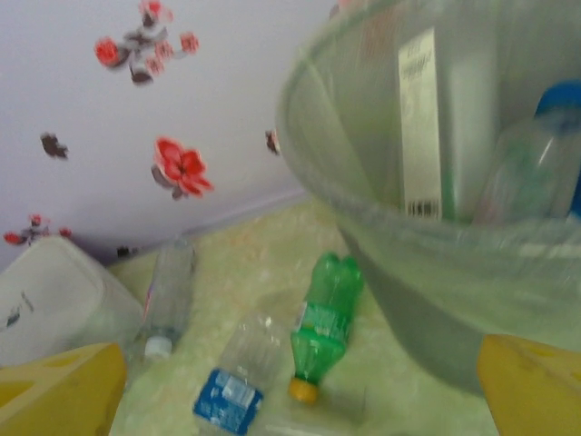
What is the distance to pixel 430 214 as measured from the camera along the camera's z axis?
24.5 cm

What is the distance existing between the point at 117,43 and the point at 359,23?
0.972ft

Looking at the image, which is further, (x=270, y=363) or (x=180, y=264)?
(x=180, y=264)

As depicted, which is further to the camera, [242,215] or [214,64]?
[242,215]

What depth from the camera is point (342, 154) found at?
26.5 centimetres

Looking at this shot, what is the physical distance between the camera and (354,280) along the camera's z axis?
398mm

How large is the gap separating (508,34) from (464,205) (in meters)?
0.154

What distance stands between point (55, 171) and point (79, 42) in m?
0.210

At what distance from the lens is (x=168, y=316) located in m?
0.466

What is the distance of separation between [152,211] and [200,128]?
0.187 metres

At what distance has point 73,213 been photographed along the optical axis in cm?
58.5

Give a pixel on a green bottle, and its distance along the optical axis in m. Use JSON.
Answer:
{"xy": [325, 318], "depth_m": 0.369}

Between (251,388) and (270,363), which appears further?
(270,363)

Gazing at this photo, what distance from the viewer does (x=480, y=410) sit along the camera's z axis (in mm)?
321

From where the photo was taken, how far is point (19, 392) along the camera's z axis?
0.071m

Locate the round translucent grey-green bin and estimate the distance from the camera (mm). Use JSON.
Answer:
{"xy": [427, 300], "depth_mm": 185}

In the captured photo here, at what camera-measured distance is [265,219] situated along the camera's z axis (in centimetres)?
57.4

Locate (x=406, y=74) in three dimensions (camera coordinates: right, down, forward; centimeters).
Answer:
(8.2, -10.4, 25.4)

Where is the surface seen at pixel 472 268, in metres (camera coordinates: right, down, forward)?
(0.064, 0.018, 0.125)
